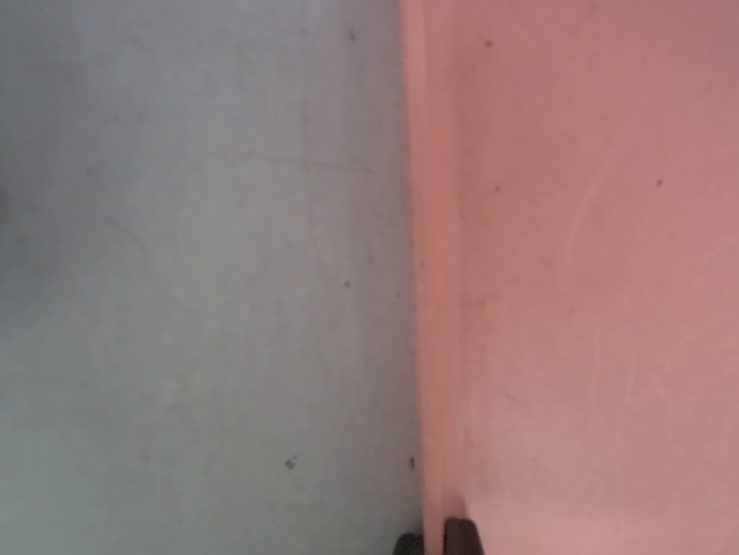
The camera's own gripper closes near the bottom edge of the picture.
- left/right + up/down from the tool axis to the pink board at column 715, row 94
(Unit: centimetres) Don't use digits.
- Right by five centimetres / up by eight centimetres.
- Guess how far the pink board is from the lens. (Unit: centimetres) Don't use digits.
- Seven centimetres.
